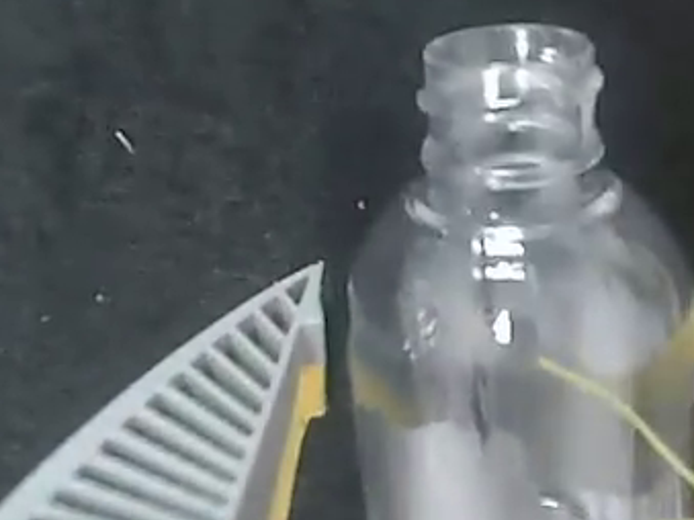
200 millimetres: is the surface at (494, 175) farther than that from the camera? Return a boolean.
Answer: false
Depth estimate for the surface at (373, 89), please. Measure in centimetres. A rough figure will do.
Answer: 12 centimetres
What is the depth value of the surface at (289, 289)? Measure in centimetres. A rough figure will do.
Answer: 13 centimetres
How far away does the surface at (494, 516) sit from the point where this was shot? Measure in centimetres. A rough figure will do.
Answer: 11 centimetres
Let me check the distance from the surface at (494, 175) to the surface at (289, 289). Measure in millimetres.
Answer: 34 millimetres
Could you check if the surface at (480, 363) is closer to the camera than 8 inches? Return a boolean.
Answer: true
